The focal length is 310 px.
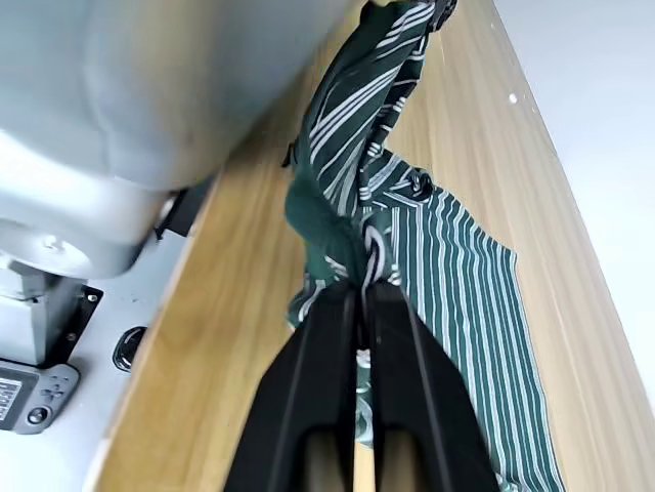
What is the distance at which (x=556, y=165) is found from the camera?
768 mm

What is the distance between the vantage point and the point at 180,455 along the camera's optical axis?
0.474ft

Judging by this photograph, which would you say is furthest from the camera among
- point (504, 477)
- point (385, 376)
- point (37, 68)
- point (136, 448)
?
point (504, 477)

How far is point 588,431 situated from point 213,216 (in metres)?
0.498

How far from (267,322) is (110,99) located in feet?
0.443

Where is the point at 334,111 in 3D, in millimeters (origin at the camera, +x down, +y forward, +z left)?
(-66, 136, 0)

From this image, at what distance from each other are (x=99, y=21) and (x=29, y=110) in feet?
0.168

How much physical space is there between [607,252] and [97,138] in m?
0.860

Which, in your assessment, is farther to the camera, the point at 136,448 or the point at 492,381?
the point at 492,381

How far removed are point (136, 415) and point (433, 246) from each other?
0.272 metres

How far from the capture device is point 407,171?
0.328 metres

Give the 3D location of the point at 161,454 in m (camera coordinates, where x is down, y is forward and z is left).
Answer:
(0.086, 0.140, 0.078)

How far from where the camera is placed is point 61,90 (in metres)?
0.093

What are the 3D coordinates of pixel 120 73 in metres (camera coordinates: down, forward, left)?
(-0.054, 0.088, 0.061)

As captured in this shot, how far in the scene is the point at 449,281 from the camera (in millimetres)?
315

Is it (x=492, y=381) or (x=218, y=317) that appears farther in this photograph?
(x=492, y=381)

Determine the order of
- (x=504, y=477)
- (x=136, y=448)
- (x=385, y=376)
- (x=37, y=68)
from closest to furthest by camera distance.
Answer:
1. (x=385, y=376)
2. (x=37, y=68)
3. (x=136, y=448)
4. (x=504, y=477)

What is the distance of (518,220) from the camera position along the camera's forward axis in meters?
0.469

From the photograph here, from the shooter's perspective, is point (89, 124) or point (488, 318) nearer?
point (89, 124)

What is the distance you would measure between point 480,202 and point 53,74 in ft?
1.390

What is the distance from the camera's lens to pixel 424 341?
67 millimetres

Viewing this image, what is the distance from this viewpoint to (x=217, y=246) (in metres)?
0.191

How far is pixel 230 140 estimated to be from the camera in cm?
14.3
